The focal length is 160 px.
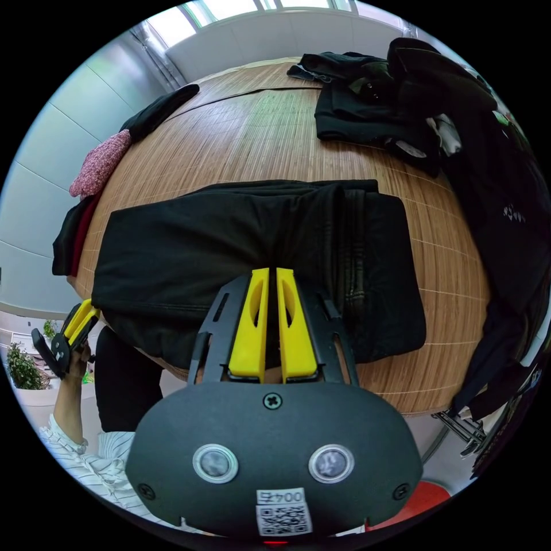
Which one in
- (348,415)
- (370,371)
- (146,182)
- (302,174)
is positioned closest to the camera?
(348,415)

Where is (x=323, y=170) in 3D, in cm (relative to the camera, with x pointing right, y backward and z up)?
(9.1, -25.3, 20.4)

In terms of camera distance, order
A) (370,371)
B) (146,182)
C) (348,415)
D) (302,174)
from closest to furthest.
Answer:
(348,415) → (370,371) → (302,174) → (146,182)

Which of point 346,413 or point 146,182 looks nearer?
point 346,413

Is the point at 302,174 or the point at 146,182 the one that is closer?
the point at 302,174

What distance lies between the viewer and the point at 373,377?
185 millimetres

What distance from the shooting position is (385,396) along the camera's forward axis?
174 mm

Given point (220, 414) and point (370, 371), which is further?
point (370, 371)

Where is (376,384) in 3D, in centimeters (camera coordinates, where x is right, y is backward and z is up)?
(15.3, -18.2, -15.6)

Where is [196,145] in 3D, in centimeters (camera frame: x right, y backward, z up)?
(-22.4, -33.4, 38.6)

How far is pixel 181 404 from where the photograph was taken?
41 millimetres

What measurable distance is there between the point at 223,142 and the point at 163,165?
21.9cm

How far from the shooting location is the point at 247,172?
279 mm

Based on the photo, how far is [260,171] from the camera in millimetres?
274

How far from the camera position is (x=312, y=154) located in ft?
0.86

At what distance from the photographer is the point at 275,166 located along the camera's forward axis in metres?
0.27

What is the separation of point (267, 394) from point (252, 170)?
34.7cm

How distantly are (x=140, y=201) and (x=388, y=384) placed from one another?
0.72 meters

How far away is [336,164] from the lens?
251 millimetres

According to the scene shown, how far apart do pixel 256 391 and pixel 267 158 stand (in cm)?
37.0

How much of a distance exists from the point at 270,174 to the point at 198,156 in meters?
0.23

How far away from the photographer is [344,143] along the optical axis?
10.09 inches

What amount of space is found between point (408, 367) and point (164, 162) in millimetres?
773
